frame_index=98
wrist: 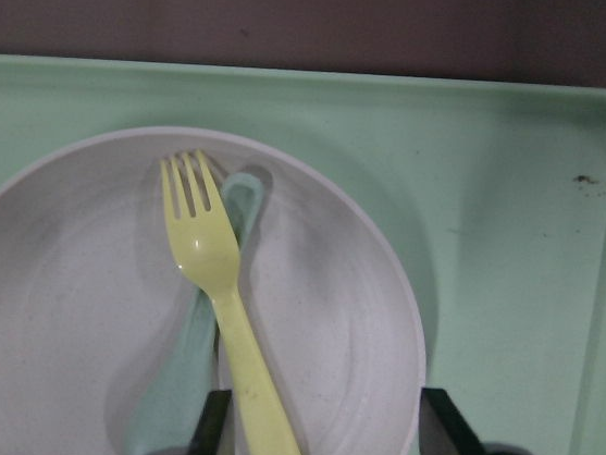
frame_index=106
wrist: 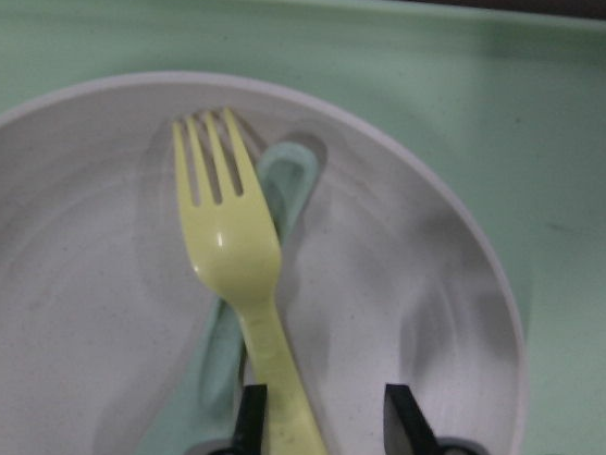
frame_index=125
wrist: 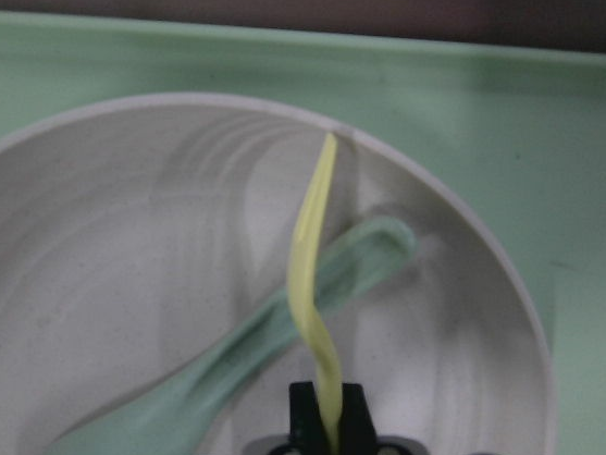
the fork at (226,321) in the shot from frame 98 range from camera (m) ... 0.211
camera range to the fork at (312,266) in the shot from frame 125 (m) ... 0.152
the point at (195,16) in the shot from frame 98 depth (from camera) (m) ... 0.206
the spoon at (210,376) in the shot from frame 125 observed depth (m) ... 0.157
